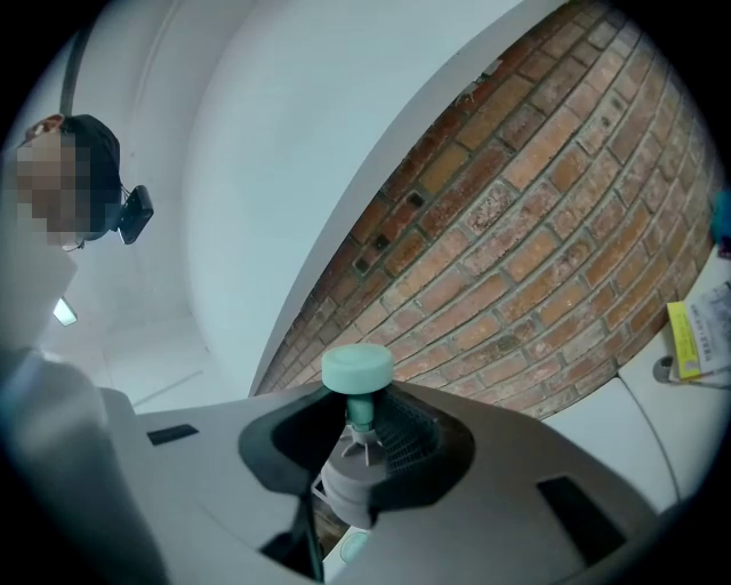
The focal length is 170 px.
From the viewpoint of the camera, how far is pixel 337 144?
0.722 feet

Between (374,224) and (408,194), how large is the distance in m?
0.100

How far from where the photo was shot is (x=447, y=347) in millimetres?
364

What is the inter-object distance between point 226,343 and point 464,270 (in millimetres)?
1313

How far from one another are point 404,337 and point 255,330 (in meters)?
0.520

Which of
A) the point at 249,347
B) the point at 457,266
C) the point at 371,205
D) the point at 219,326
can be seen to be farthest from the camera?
the point at 219,326

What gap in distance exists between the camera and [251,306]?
0.527 meters

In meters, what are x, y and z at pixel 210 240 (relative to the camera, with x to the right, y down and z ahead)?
(-0.705, -0.262, 0.638)

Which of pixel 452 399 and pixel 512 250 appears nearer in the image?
pixel 452 399

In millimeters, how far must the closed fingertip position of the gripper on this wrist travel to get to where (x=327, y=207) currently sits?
260

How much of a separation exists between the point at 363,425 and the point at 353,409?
0.016 meters

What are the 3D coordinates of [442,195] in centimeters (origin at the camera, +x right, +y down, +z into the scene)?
(15.6, -19.2, 28.5)

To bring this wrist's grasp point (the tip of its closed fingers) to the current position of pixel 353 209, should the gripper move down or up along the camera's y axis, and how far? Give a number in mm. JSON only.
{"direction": "up", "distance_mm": 214}

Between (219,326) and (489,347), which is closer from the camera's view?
(489,347)

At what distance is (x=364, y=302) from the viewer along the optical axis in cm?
45.3

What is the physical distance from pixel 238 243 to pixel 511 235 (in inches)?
27.64

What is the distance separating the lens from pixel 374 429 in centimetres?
9.9

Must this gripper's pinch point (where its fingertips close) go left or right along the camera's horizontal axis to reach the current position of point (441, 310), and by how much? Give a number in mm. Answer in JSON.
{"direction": "right", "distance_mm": 181}

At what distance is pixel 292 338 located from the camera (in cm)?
70.5

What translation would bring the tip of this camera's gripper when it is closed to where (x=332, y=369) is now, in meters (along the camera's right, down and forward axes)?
(-0.008, -0.014, -0.020)

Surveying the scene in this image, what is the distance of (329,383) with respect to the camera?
8.9 centimetres

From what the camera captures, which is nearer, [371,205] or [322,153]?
[322,153]

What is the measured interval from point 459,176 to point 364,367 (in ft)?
1.181

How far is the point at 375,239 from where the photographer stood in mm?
385

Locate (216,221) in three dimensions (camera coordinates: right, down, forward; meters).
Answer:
(-0.586, -0.306, 0.546)

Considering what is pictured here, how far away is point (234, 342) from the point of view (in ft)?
2.660

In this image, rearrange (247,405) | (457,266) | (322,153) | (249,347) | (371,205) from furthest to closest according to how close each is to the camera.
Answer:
(249,347), (371,205), (457,266), (322,153), (247,405)
